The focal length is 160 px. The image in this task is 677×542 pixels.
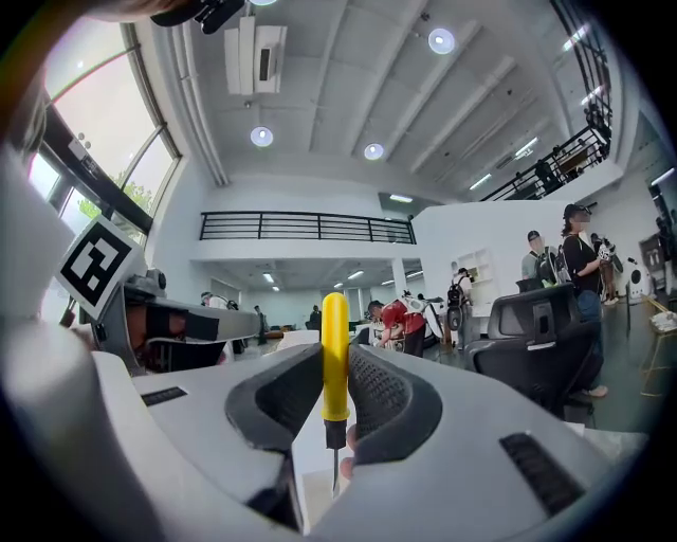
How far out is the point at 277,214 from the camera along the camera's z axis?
383.7cm

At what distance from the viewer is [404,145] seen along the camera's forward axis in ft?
14.569

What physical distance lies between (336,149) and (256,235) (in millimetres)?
3759

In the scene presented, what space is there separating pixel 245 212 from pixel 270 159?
6.498 ft

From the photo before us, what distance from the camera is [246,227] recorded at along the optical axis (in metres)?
3.610

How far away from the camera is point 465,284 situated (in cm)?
290.8

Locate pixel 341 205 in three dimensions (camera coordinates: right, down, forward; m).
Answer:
(0.045, -1.797, 4.432)

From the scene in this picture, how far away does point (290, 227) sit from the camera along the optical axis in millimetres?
3900

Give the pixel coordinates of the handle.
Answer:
(334, 348)

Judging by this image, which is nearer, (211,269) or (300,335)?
(300,335)

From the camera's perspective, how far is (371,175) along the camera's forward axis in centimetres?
497.0

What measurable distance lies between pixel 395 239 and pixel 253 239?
4.060 metres

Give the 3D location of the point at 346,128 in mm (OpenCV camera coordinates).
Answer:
(202, -4127, 3843)

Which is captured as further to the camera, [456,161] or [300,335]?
[456,161]

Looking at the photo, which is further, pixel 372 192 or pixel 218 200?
pixel 372 192

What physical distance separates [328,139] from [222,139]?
3.191 meters

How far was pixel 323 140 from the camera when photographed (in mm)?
4158

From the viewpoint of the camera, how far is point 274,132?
3.550m
